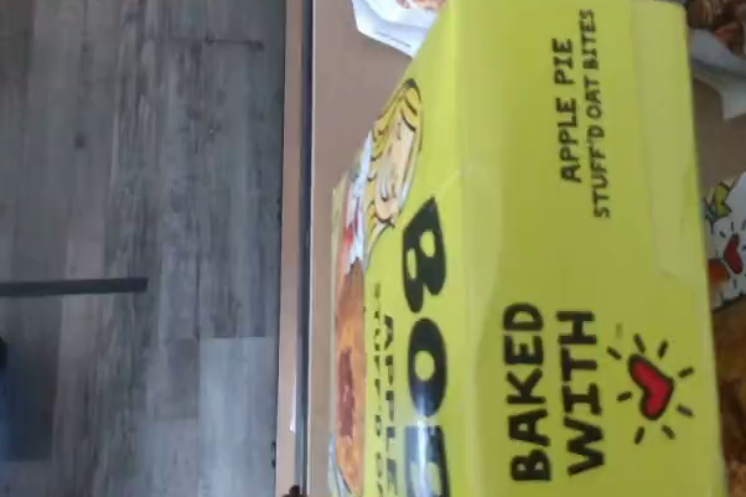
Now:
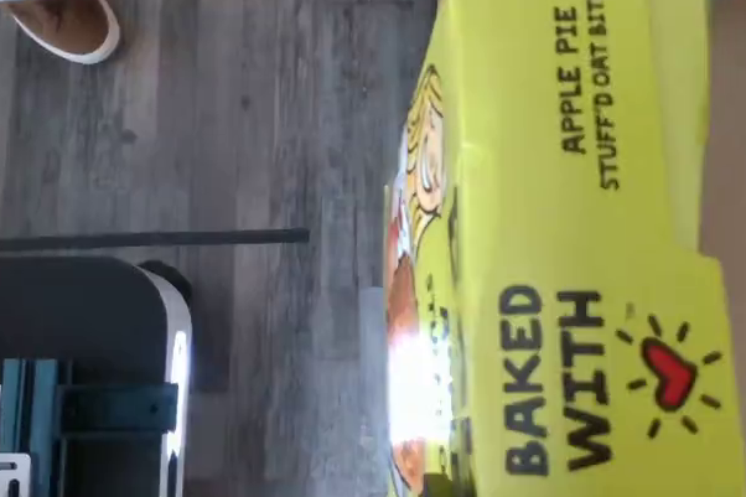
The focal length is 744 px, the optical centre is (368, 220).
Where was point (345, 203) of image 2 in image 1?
[187, 250]
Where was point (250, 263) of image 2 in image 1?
[80, 315]
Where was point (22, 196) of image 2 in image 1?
out of view
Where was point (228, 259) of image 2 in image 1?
[55, 311]
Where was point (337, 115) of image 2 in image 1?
[181, 157]
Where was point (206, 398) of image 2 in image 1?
[24, 466]
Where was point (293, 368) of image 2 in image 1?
[124, 429]
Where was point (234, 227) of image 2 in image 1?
[63, 276]
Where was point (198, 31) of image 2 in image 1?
[30, 65]
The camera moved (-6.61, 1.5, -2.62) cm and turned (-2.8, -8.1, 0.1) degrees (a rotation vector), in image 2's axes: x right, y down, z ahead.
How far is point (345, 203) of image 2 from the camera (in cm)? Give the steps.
In image 1: (187, 250)
Lens distortion: small
Without the rotation = (187, 250) rotated by (2.8, 8.1, -0.1) degrees = (296, 214)
Disparity in x = 296 - 345 = -49 px
Pixels from centre = 296 - 368 = -72 px
Depth = (focal length × move right - pixels from centre × move ahead) / disparity = (744 × (-6.61) - (-72) × (-2.62)) / (-49) = (-4917.84 - 188.64) / (-49) = -5106.48 / (-49) = 104.2 cm
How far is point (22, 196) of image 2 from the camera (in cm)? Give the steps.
In image 1: out of view, so can't triangulate
Depth ≈ 105.6 cm
